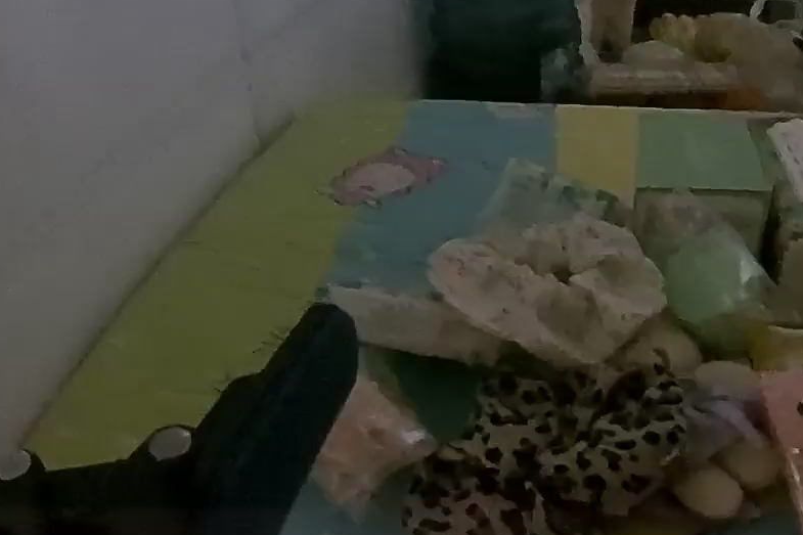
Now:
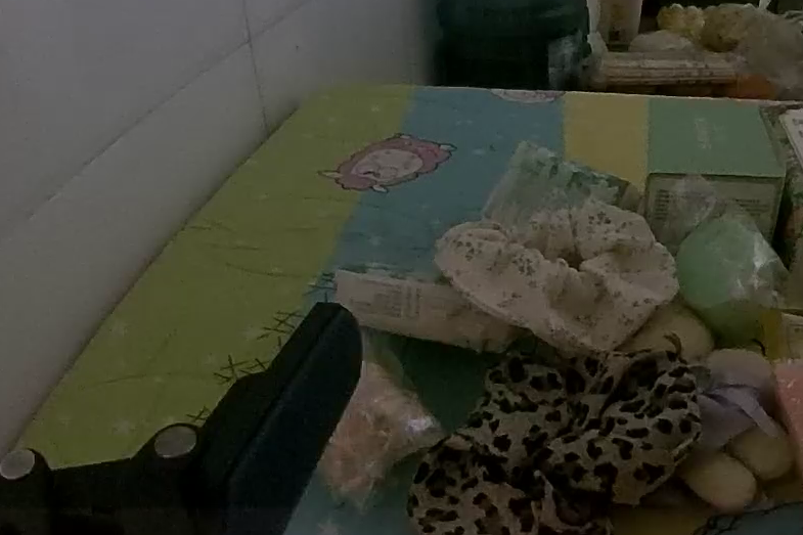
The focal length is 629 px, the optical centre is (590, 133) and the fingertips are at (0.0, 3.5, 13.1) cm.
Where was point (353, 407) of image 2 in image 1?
[349, 416]
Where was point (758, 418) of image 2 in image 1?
[745, 430]
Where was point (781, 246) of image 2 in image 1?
[767, 259]
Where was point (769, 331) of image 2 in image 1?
[757, 344]
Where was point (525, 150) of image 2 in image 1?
[515, 166]
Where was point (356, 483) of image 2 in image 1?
[352, 495]
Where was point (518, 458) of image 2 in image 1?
[509, 470]
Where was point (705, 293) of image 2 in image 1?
[692, 306]
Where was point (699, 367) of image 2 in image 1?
[686, 380]
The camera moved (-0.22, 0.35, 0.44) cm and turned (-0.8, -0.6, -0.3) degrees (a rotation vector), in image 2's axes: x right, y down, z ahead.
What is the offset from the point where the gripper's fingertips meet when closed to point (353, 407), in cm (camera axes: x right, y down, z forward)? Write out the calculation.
Same point in image 1: (349, 416)
Lens distortion: too large to triangulate
Depth ≈ 19.9 cm
Right of the camera ≈ -8.5 cm
Down from the camera ≈ 9.8 cm
Offset = (right, down, depth) − fingertips = (-8.5, 9.8, 19.9) − (0.0, 3.5, 13.1) = (-8.5, 6.3, 6.8) cm
Between the fingers? no
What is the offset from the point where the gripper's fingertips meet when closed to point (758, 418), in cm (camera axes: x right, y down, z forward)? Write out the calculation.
Same point in image 1: (745, 430)
Lens distortion: too large to triangulate
Depth ≈ 19.6 cm
Right of the camera ≈ 5.8 cm
Down from the camera ≈ 9.9 cm
Offset = (right, down, depth) − fingertips = (5.8, 9.9, 19.6) − (0.0, 3.5, 13.1) = (5.8, 6.4, 6.5) cm
Between the fingers? no
